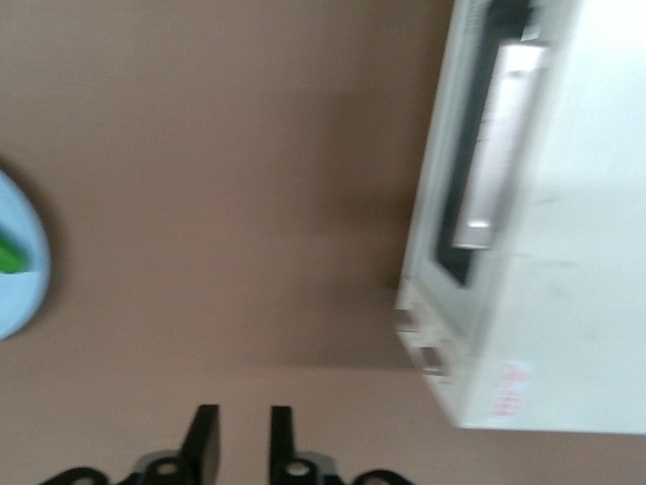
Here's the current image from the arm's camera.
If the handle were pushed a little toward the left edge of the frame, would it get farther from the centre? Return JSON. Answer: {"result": "no"}
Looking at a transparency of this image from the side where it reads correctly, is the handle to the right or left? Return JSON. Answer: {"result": "right"}
